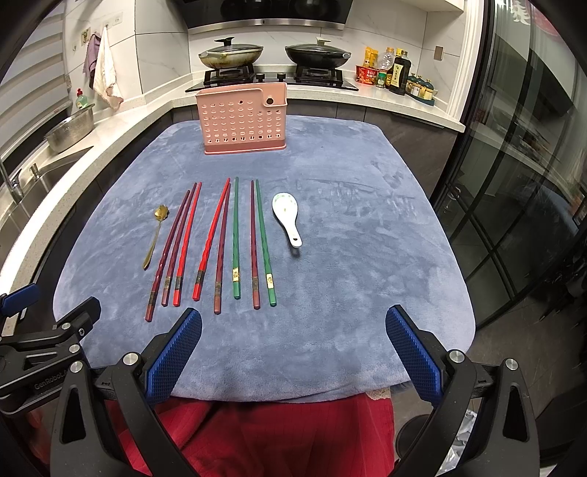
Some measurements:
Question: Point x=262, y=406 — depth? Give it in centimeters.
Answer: 20.1 centimeters

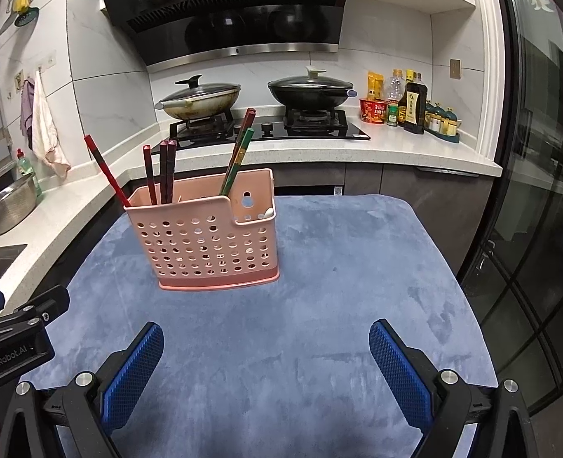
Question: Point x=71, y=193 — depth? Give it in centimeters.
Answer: 59.8 centimeters

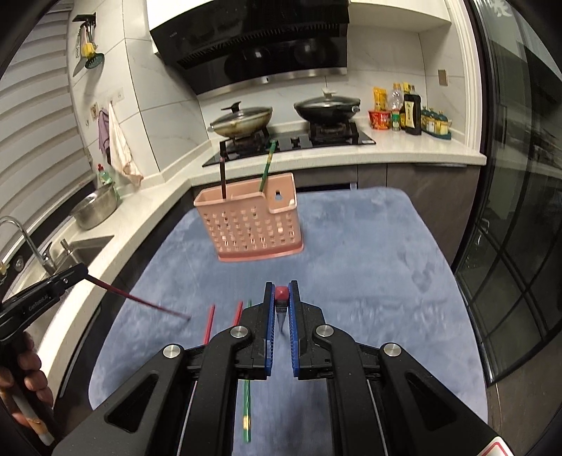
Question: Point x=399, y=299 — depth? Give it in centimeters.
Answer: 30.6 centimeters

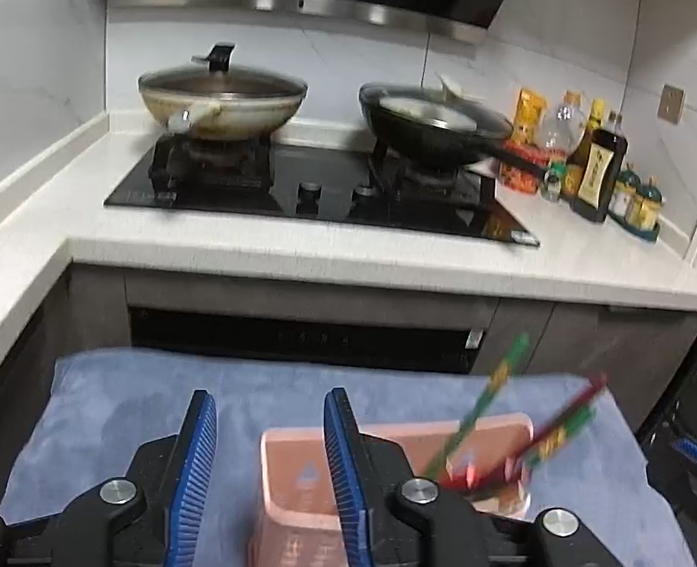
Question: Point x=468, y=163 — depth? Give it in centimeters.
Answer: 87.5 centimeters

